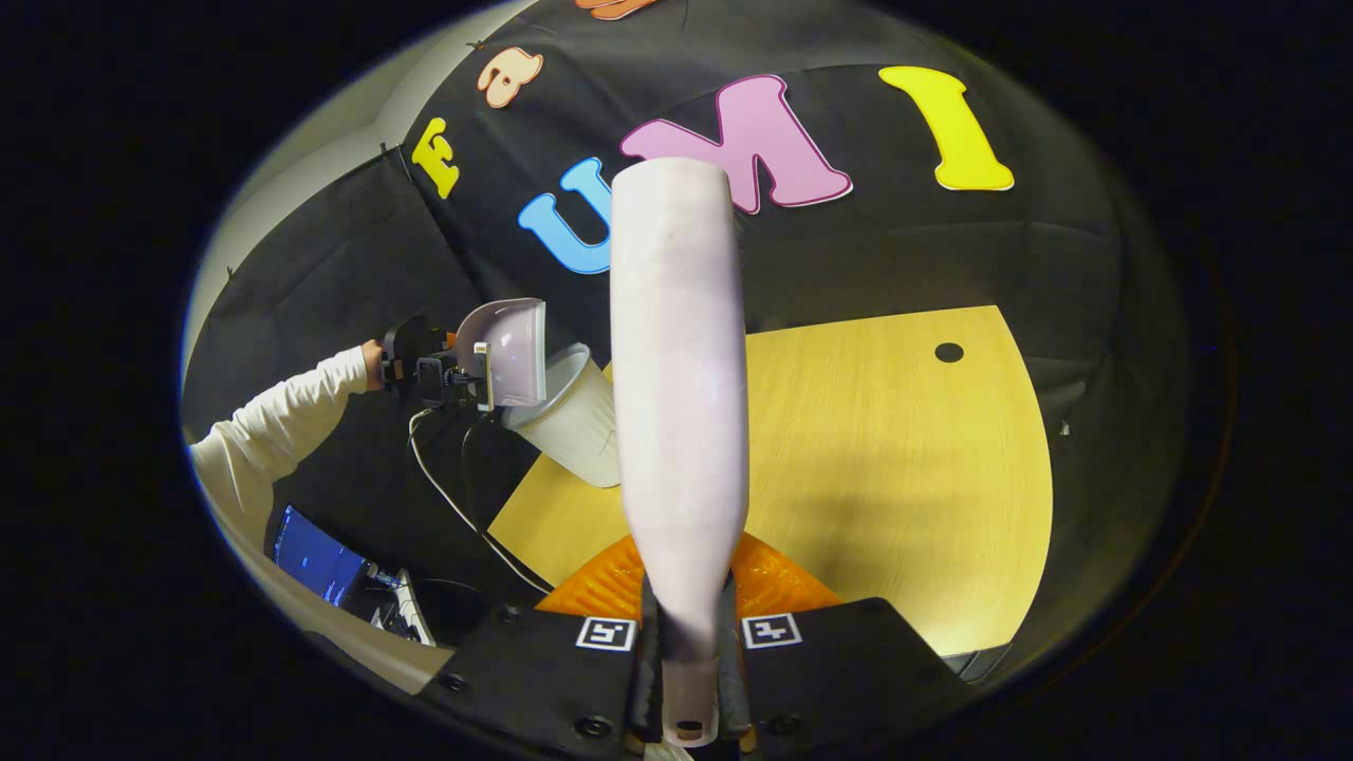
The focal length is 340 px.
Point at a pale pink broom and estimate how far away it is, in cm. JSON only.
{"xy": [677, 370], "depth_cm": 8.5}
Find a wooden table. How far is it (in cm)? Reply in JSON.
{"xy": [899, 455], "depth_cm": 43.4}
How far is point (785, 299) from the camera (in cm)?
71.6
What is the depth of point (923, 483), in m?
0.377
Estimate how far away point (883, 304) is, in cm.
64.0
